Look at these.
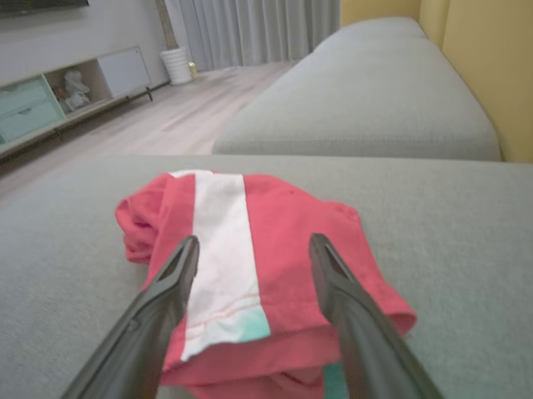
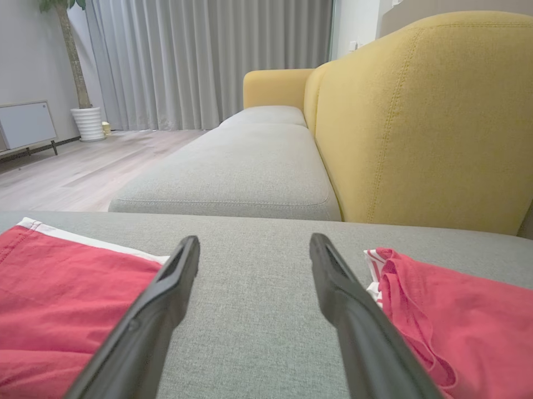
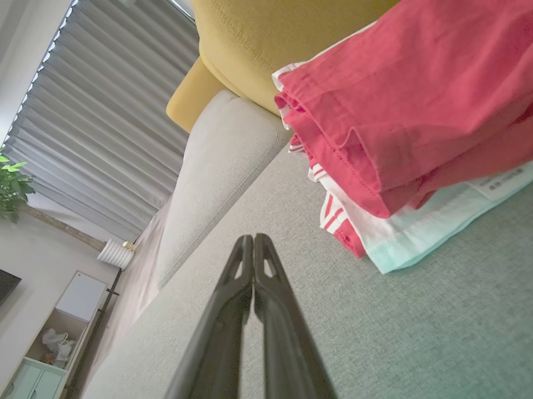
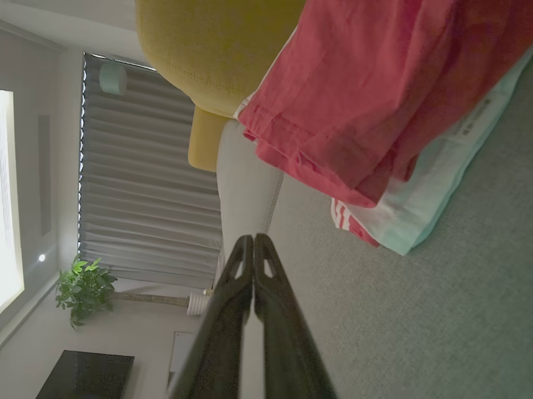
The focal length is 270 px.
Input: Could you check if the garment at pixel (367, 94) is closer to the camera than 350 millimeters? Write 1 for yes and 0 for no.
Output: 1
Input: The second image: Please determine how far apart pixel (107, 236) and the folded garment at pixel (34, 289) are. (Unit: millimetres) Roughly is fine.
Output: roughly 178 millimeters
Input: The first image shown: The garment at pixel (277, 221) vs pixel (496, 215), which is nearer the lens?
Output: It looks like the garment at pixel (277, 221) is nearer.
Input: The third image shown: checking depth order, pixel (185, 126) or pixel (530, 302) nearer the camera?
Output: Pixel (530, 302) is in front.
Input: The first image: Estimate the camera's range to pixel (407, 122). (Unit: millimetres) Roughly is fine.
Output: About 502 millimeters.
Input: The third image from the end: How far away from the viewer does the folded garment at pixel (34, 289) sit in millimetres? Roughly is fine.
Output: 195 millimeters or so.
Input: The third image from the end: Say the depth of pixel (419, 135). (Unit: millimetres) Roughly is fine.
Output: 467 millimeters or so.
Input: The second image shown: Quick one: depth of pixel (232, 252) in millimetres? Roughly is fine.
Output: I'd say 325 millimeters.
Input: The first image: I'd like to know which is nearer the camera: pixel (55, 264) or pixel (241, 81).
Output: Pixel (55, 264), I think.
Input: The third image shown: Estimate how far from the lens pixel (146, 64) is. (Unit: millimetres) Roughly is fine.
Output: Its depth is about 3345 millimeters.
